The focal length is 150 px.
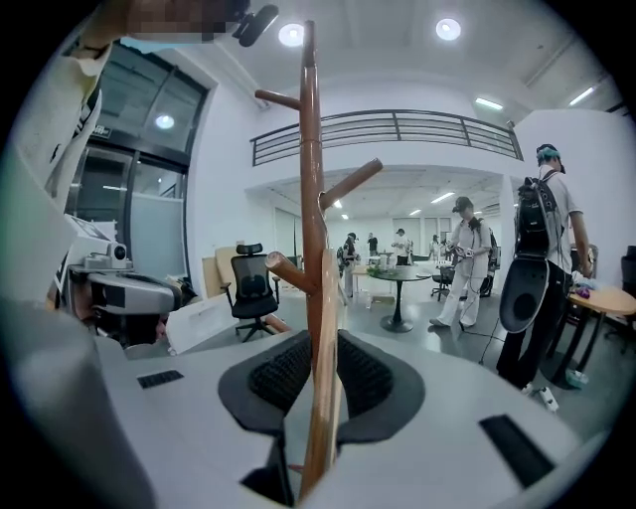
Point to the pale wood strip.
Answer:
(323,398)

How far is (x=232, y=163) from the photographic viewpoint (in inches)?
101.77

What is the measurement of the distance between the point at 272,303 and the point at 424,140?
12.657ft

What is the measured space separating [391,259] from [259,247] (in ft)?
5.843

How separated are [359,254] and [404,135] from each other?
2.894 m

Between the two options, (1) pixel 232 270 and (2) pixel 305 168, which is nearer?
(2) pixel 305 168

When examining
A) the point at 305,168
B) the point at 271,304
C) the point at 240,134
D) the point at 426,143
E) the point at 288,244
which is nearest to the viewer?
the point at 305,168

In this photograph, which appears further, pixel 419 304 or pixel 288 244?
pixel 288 244

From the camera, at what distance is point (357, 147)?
240.1cm

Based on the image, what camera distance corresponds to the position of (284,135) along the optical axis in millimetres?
2800

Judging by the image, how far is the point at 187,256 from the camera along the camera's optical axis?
2.023 m

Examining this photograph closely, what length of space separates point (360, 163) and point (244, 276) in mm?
2651

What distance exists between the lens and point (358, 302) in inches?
112.16

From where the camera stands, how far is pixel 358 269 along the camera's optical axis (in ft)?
11.479

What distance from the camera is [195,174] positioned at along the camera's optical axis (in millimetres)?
1842

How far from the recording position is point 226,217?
2.600 m

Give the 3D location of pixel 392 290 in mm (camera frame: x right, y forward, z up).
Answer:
(1915, 3839, -983)

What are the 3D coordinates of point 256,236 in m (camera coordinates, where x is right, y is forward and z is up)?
(-1.637, 3.571, 0.473)
